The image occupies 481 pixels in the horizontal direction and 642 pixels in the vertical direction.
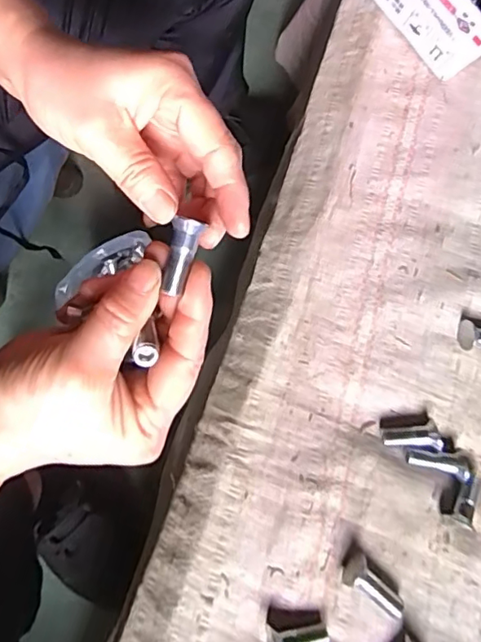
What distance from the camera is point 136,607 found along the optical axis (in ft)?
1.396

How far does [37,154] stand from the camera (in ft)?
1.615

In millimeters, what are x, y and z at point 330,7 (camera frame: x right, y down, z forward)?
(104, -350, 545)

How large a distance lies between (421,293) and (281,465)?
6.00 inches

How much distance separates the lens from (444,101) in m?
0.426

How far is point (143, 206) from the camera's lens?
237mm

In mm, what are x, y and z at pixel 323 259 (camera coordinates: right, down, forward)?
(58, -53, 410)

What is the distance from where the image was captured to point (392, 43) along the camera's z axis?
421mm

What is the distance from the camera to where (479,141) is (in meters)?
0.428

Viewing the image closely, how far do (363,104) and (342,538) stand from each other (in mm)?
298

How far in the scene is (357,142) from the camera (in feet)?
1.361

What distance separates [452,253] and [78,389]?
1.007 ft

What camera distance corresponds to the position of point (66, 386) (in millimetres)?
227

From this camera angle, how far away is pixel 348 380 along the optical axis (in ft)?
1.364

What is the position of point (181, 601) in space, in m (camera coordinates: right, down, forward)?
(-0.042, 0.157, 0.407)
